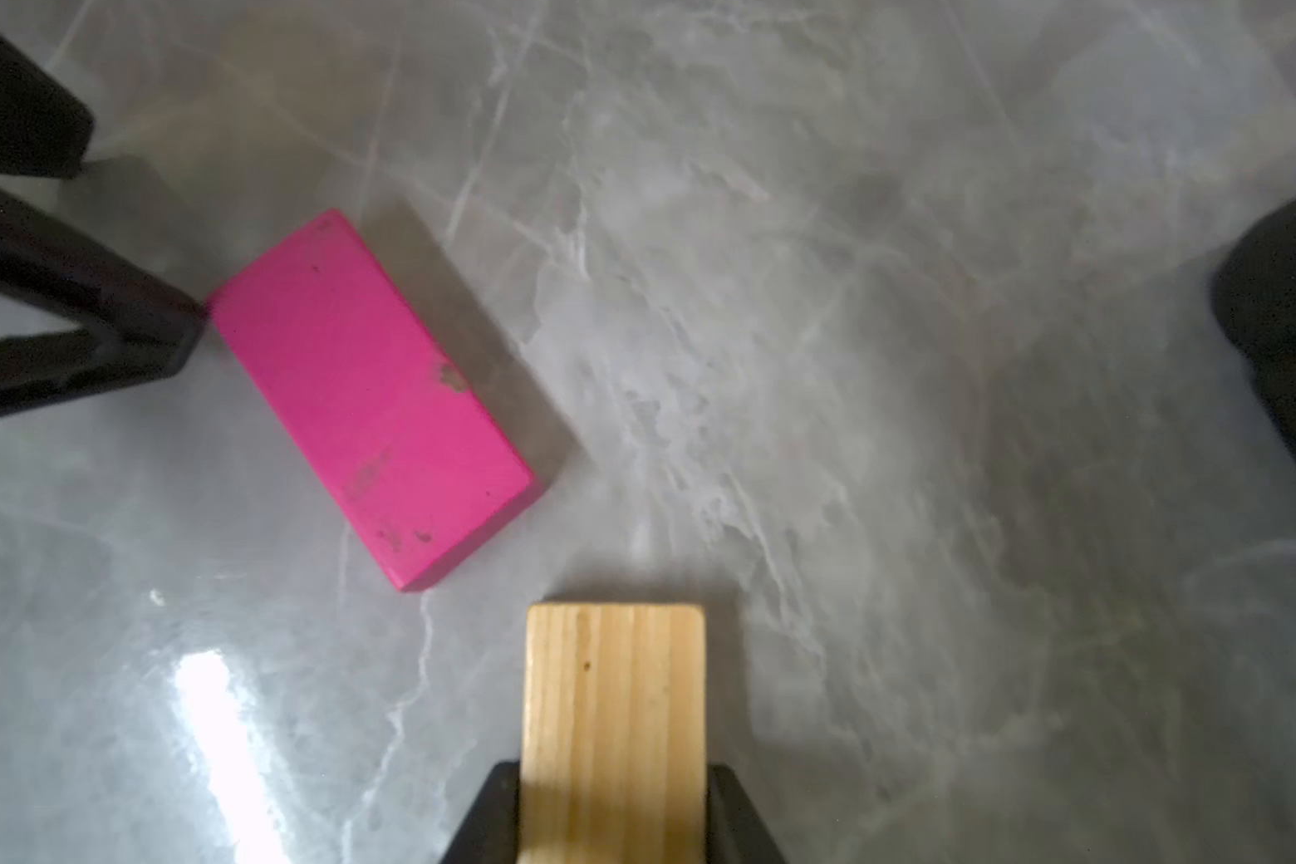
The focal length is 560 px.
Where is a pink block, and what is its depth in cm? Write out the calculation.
Location: (416, 463)
Endpoints: (303, 452), (441, 351)
Size in pixels = sqrt((441 - 303)^2 + (452 - 351)^2) = 171 px
Physical size ≈ 2.8 cm
Distance = focal length * physical size / size in pixels = 560 * 2.8 / 171 = 9.2 cm
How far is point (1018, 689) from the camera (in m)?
0.10
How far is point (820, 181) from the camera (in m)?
0.12
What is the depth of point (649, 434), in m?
0.11
